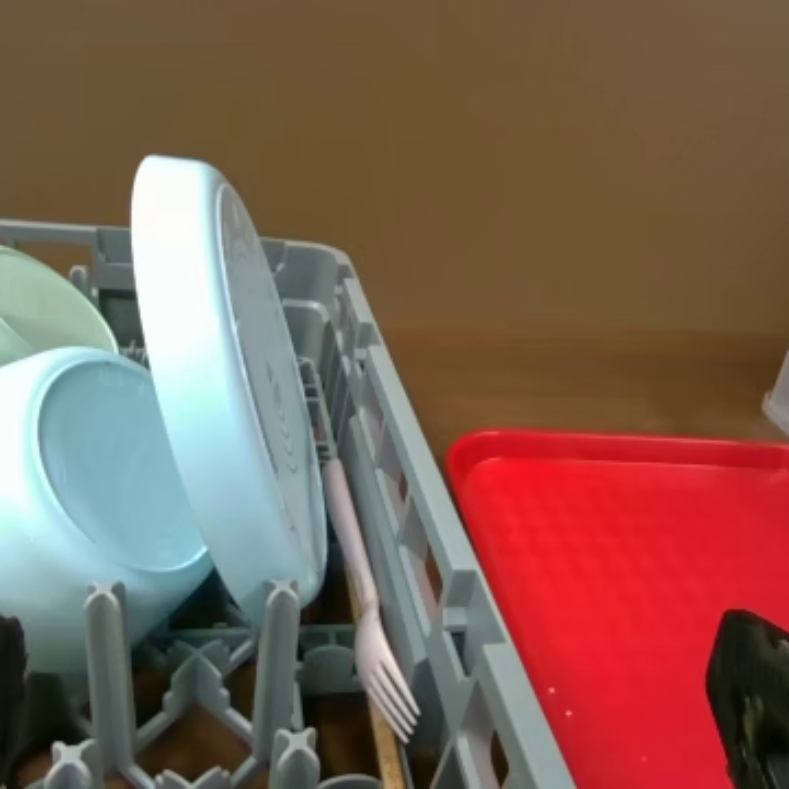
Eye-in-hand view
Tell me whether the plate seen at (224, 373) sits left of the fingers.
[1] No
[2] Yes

2

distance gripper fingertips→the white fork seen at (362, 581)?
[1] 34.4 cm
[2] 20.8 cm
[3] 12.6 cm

2

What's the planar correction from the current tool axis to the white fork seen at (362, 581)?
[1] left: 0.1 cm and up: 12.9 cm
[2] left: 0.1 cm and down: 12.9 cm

2

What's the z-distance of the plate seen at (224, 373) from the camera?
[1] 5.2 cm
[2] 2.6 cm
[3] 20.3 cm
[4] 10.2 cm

3

